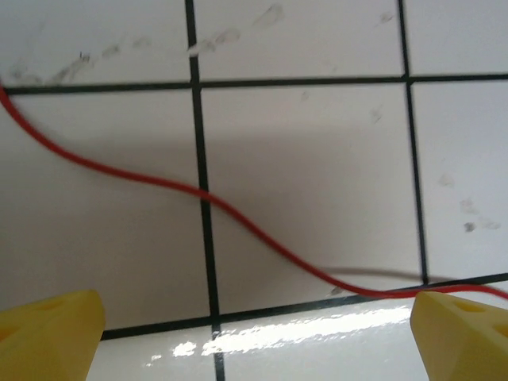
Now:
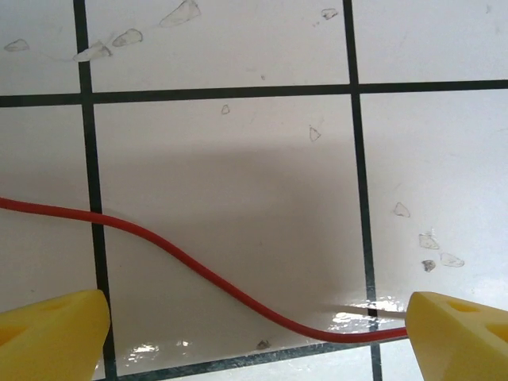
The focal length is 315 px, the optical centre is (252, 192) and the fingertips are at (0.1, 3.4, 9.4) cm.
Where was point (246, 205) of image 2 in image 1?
[320, 178]
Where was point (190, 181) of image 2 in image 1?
[277, 156]
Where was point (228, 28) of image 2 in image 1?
[306, 29]
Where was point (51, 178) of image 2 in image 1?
[168, 150]
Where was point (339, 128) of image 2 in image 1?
[395, 112]
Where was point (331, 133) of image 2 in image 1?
[389, 117]
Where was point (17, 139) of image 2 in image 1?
[142, 117]
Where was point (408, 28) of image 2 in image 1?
[451, 27]
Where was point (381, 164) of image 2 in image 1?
[429, 142]
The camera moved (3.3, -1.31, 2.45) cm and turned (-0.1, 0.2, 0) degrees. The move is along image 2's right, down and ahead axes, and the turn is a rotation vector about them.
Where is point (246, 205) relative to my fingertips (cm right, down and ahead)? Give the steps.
Same point in image 1: (320, 178)
Lens distortion: small
With the camera's turn undone = (320, 178) rotated by (0.1, -0.2, 0) degrees = (319, 177)
Disparity in x = 319 - 246 = 73 px
Pixels from centre = 319 - 252 = 67 px
Depth = (focal length * move right - pixels from centre * move ahead) / disparity = (315 * 3.3 - 67 * 2.45) / 73 = (1039.5 - 164.15) / 73 = 875.35 / 73 = 12.0 cm
Right of the camera = (x - centre x) * depth / focal length = (246 - 252) * 12.0 / 315 = -0.2 cm
Down from the camera = (y - centre y) * depth / focal length = (205 - 192) * 12.0 / 315 = 0.5 cm
Offset = (right, down, depth) - fingertips = (-0.2, 0.5, 12.0) - (0.1, 3.4, 9.4) = (-0.3, -2.9, 2.6) cm
Is that point where the fingertips would close? no
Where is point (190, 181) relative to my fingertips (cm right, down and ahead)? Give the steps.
Same point in image 1: (277, 156)
Lens distortion: small
With the camera's turn undone = (277, 156) rotated by (0.1, -0.2, 0) degrees = (276, 155)
Disparity in x = 276 - 190 = 86 px
Pixels from centre = 276 - 252 = 24 px
Depth = (focal length * move right - pixels from centre * move ahead) / disparity = (315 * 3.3 - 24 * 2.45) / 86 = (1039.5 - 58.8) / 86 = 980.7 / 86 = 11.4 cm
Right of the camera = (x - centre x) * depth / focal length = (190 - 252) * 11.4 / 315 = -2.2 cm
Down from the camera = (y - centre y) * depth / focal length = (181 - 192) * 11.4 / 315 = -0.4 cm
Offset = (right, down, depth) - fingertips = (-2.2, -0.4, 11.4) - (0.1, 3.4, 9.4) = (-2.3, -3.8, 2.0) cm
Is that point where the fingertips would close? no
